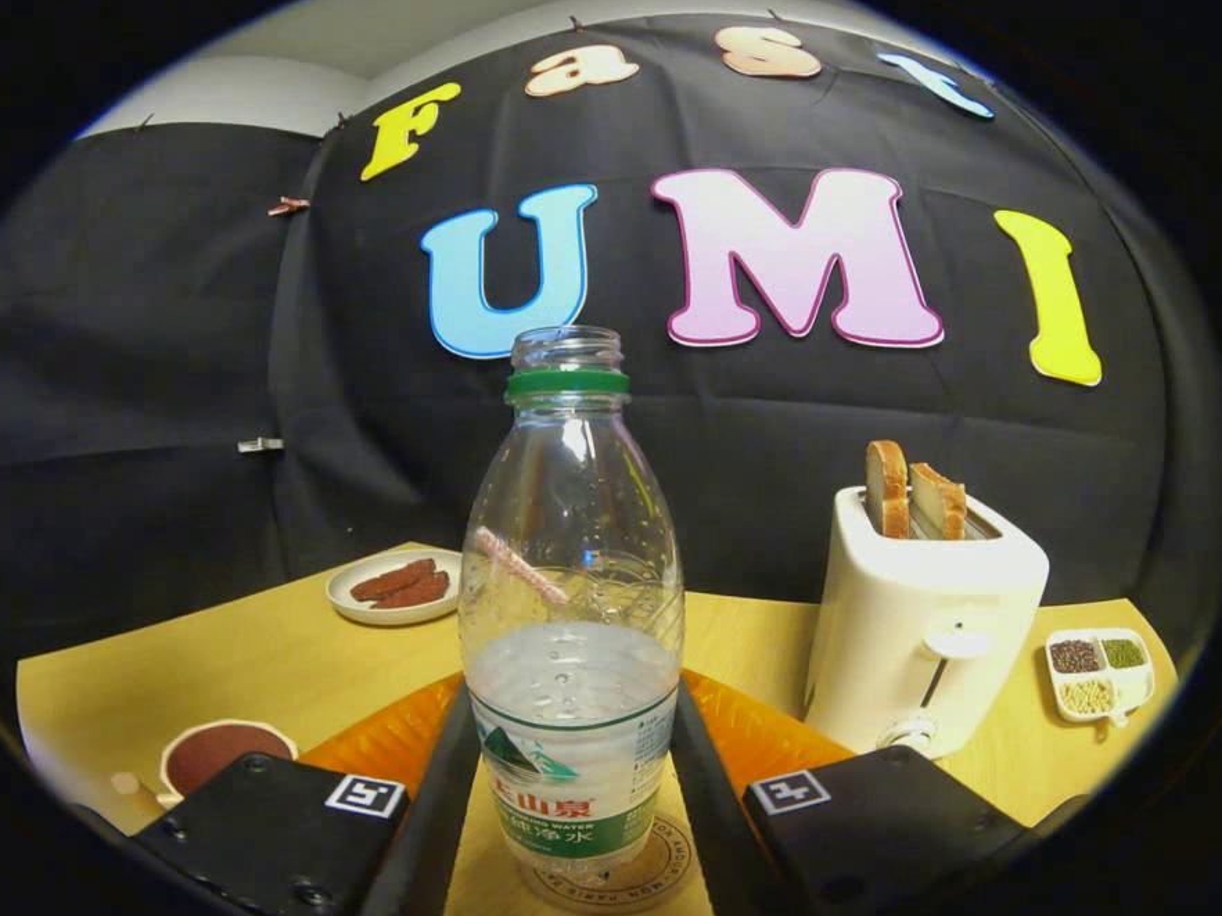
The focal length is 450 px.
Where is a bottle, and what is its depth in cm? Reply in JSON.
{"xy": [568, 609], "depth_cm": 9.7}
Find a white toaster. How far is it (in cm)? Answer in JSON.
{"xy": [931, 602], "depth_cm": 14.5}
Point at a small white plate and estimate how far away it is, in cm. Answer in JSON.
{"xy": [359, 609], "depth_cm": 42.6}
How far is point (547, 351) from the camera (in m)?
0.103
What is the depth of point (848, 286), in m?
0.404
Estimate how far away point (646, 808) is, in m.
0.108
